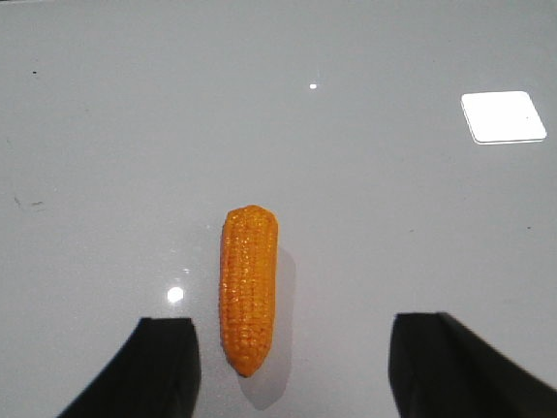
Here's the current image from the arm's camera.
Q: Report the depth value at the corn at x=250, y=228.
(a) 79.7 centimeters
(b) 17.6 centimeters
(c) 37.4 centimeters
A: (c) 37.4 centimeters
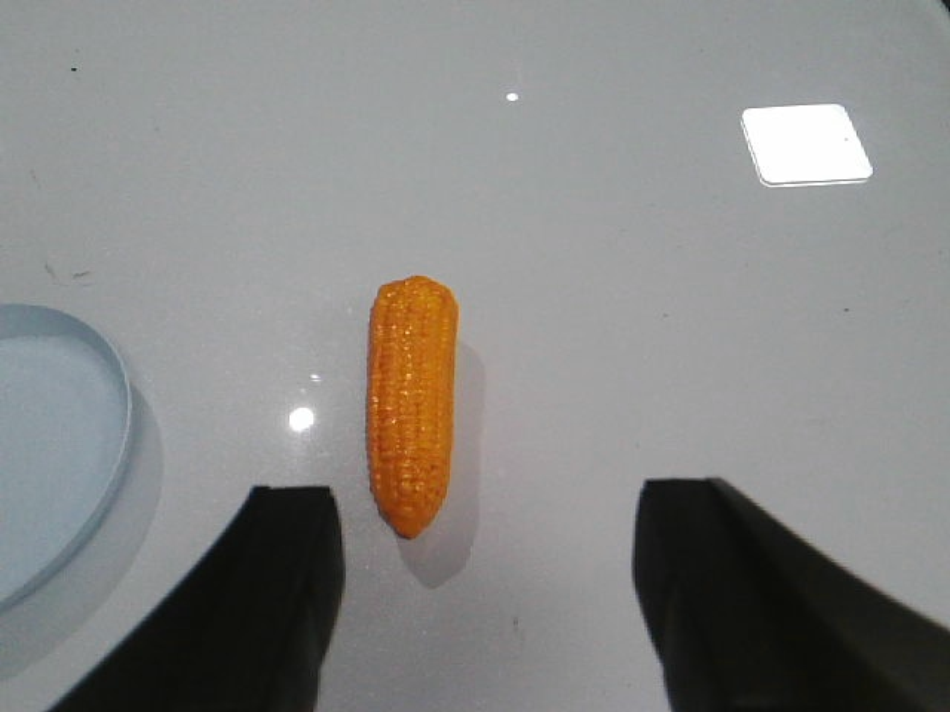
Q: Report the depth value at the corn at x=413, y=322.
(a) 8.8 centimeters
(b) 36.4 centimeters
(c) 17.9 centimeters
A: (b) 36.4 centimeters
